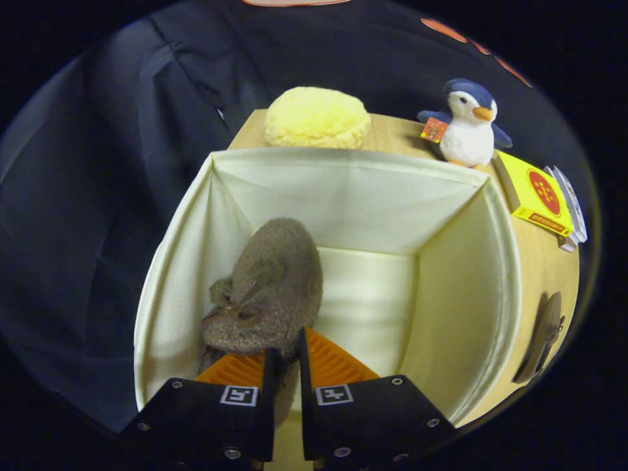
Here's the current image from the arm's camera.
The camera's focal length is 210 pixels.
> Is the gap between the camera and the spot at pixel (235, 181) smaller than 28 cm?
Yep
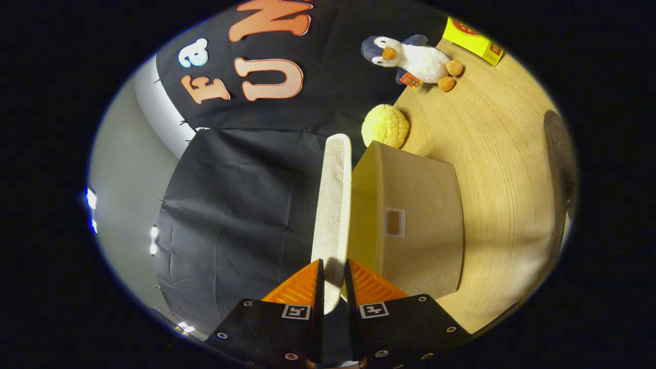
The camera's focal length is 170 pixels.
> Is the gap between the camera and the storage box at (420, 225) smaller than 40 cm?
Yep
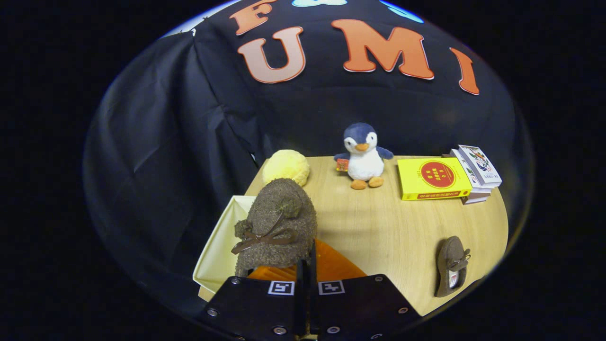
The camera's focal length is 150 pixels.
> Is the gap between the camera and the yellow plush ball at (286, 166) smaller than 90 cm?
Yep
